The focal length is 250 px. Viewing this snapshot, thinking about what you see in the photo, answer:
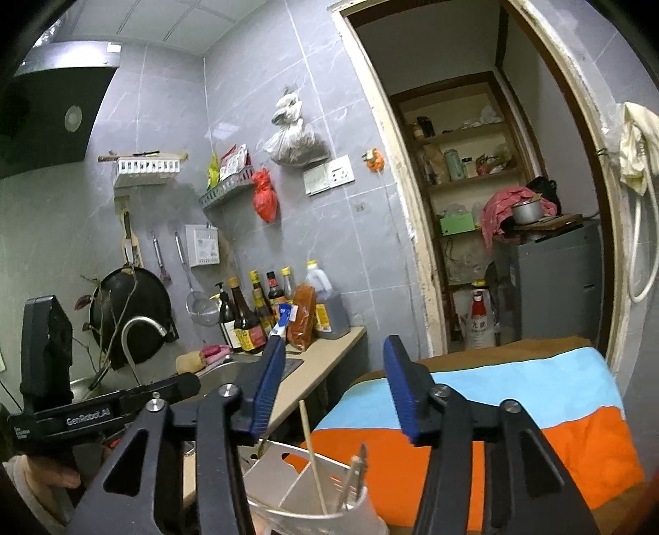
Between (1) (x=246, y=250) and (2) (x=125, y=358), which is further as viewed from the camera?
(1) (x=246, y=250)

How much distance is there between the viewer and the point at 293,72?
714 mm

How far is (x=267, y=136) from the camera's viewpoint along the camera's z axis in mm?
839

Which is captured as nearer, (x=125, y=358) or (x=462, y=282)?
(x=125, y=358)

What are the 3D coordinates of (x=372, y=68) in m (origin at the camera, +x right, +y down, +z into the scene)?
(0.139, -0.707, 0.631)

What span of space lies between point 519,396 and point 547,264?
2.703ft

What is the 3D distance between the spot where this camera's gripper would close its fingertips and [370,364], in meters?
0.796

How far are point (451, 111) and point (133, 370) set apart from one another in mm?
2463

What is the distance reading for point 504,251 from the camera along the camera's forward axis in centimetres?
105.5

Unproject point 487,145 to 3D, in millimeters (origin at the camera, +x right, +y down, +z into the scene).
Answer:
(1233, -1038, 1516)

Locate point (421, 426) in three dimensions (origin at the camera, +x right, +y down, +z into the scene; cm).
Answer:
(3.1, 5.0, 7.1)

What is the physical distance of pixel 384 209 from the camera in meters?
0.721

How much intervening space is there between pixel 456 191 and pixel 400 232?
1.403m

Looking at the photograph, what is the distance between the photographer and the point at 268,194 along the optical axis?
831mm

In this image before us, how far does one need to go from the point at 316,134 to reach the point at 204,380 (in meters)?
0.875

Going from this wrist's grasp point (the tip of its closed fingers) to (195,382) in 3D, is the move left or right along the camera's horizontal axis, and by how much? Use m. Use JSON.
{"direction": "left", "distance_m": 0.106}

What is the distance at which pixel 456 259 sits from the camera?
1.833m

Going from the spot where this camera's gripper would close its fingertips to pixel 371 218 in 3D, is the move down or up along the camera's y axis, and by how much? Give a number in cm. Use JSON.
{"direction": "up", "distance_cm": 21.4}

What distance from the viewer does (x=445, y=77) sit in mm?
1372

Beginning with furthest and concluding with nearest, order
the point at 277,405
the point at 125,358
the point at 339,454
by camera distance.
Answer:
the point at 125,358
the point at 277,405
the point at 339,454

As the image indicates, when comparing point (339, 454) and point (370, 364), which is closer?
point (339, 454)

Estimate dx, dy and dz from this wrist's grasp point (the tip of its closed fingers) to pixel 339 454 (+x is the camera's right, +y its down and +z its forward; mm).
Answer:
(11, 225, 179)

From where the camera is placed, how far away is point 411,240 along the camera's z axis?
70.9 centimetres

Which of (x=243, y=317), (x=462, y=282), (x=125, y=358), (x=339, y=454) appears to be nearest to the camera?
(x=339, y=454)

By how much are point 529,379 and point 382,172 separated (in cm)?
64.7

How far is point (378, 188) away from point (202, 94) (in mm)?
1095

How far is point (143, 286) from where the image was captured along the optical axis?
0.642 m
